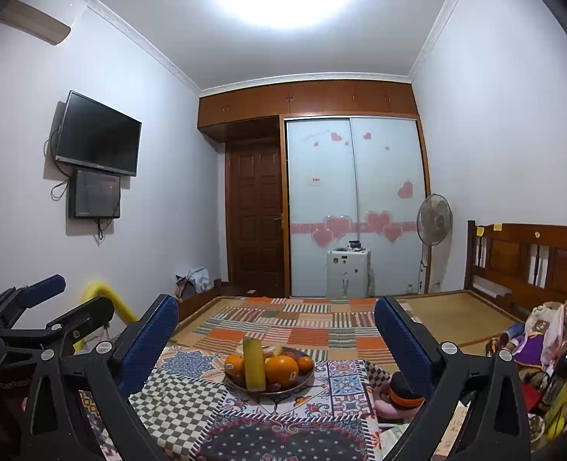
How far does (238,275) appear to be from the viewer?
311.0 centimetres

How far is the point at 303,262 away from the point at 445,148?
70.40 inches

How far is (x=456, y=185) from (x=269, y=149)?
89.94 inches

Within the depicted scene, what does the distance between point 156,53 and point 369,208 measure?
8.461ft

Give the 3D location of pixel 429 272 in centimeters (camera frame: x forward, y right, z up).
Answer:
(197.7, 144.5, -40.4)

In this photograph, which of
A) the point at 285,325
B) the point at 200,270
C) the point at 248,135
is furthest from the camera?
the point at 248,135

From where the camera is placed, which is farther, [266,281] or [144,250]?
[266,281]

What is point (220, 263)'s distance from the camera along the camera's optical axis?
3124 millimetres

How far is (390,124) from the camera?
215.0 centimetres

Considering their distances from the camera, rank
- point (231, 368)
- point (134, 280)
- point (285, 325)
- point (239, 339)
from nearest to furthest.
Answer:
point (231, 368) < point (239, 339) < point (285, 325) < point (134, 280)

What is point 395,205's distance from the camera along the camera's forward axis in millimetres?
2173

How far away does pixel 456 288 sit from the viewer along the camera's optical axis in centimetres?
152.9

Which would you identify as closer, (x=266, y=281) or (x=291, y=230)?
(x=291, y=230)

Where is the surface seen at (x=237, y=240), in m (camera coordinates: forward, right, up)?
(3.100, -0.607, -0.129)

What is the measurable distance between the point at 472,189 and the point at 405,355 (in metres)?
1.847

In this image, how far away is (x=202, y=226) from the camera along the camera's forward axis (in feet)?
8.734

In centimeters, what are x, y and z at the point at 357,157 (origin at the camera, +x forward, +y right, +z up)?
(223.7, 75.3, 73.9)

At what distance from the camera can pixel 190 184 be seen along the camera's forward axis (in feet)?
7.853

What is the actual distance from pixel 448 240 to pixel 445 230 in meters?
0.167

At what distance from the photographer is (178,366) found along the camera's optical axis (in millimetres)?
457

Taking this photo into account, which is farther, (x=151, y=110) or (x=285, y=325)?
(x=151, y=110)

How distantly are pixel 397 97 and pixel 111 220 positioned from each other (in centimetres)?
294.1

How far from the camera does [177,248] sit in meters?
2.121
